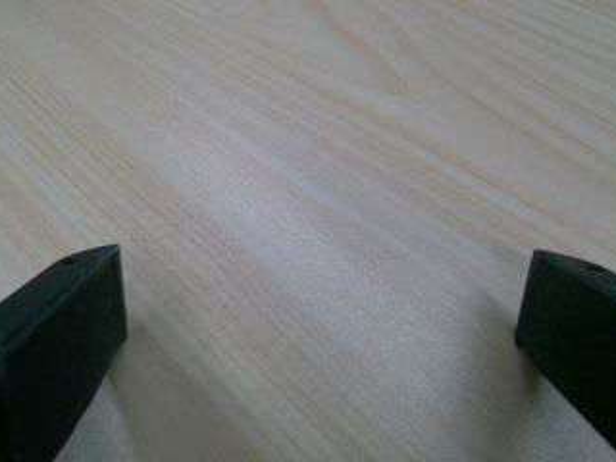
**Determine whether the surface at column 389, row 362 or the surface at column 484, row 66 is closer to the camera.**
The surface at column 389, row 362, by the look of it.

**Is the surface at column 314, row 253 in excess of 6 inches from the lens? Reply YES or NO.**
NO.

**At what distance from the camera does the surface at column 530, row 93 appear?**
Close to 5.5 inches.

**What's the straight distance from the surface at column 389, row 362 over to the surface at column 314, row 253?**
Best guess: 1.2 inches.

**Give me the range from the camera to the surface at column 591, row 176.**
4.9 inches from the camera.

